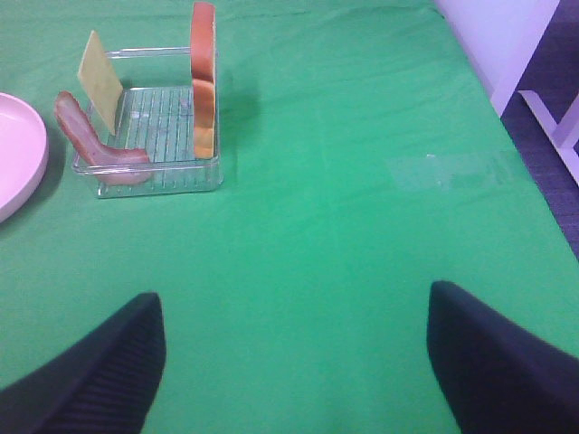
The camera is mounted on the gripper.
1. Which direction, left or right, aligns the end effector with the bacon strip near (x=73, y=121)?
Confirmed: left.
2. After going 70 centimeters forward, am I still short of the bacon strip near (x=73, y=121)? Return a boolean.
false
